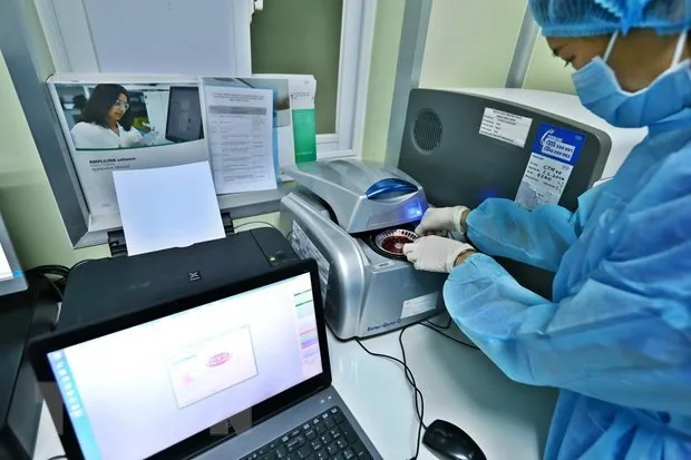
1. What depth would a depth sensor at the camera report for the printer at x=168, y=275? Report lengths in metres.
0.733m.
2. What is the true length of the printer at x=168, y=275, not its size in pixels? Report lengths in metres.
0.392m.
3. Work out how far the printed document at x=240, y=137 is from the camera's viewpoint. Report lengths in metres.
0.909m.
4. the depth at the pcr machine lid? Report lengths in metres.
0.807m.
